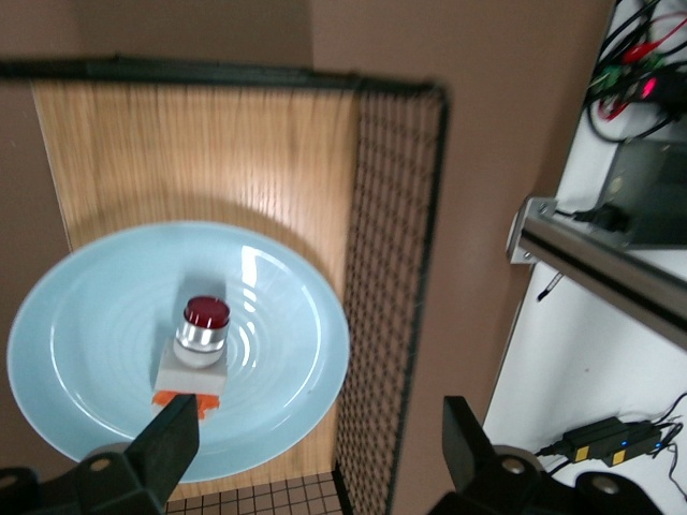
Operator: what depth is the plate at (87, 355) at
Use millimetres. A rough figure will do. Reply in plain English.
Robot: The distance from the camera to the plate at (87, 355) is 243mm.
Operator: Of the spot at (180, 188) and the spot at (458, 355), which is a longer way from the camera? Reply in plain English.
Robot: Of the spot at (180, 188) and the spot at (458, 355), the one farther from the camera is the spot at (458, 355).
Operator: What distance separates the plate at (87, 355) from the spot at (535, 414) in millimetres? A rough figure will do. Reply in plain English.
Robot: The plate at (87, 355) and the spot at (535, 414) sit about 636mm from each other.
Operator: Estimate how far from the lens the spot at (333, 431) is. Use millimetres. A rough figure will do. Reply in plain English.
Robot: The estimated depth of the spot at (333, 431) from the camera is 327mm.
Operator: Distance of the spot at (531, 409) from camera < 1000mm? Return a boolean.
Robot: True
